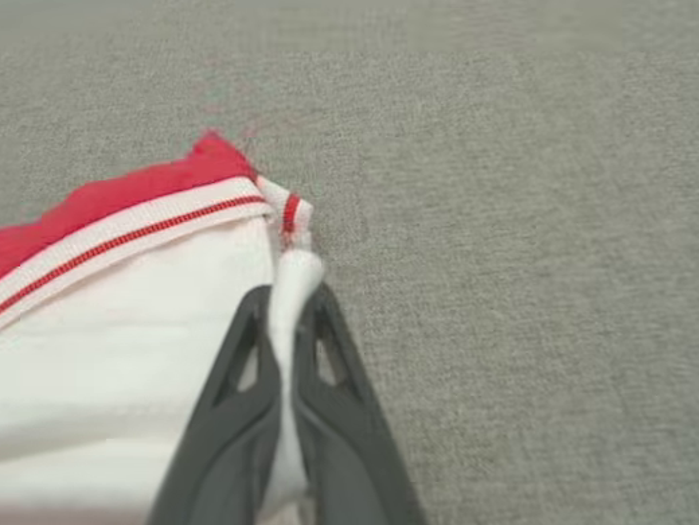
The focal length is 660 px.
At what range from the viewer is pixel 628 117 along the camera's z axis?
0.736 feet

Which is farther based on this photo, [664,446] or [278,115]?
[278,115]

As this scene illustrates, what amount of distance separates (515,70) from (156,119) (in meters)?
0.13

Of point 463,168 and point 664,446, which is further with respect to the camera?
point 463,168

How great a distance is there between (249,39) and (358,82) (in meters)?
0.07

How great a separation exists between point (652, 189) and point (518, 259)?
0.05 metres

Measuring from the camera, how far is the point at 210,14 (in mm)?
317

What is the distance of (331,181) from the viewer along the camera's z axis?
21.1 centimetres

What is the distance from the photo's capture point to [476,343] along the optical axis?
16.8 cm

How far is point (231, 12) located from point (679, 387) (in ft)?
0.82

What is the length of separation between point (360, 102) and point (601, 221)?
93 mm

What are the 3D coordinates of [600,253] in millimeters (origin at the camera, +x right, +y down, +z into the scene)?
(67, -3, 185)

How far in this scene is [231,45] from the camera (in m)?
0.29

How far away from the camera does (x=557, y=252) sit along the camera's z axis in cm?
18.6

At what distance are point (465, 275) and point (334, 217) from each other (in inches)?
1.70

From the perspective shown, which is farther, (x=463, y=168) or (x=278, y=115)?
(x=278, y=115)

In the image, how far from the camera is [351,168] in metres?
0.21

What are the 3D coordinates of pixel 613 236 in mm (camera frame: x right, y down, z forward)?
(72, -7, 189)

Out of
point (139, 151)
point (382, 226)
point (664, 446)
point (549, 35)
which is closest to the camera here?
point (664, 446)

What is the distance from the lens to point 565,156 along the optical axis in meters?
0.21

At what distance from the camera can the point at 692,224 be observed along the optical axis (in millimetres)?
191

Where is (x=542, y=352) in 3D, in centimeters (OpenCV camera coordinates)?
(4.6, 2.1, 16.6)

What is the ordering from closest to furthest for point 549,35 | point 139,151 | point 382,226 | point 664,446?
point 664,446
point 382,226
point 139,151
point 549,35
